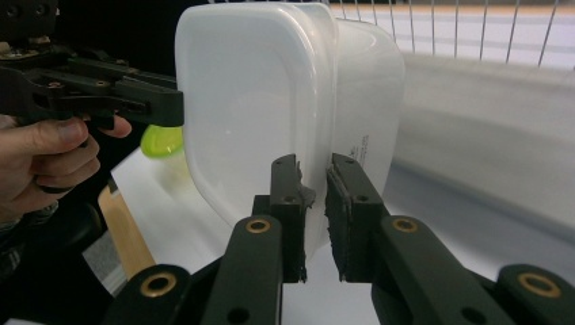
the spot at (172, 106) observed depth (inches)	6.9
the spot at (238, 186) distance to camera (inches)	7.1
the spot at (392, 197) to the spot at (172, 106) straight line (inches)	7.8
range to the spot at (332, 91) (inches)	4.4
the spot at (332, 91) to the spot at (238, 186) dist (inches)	3.7
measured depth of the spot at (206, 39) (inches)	6.5
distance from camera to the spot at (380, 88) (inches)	6.1
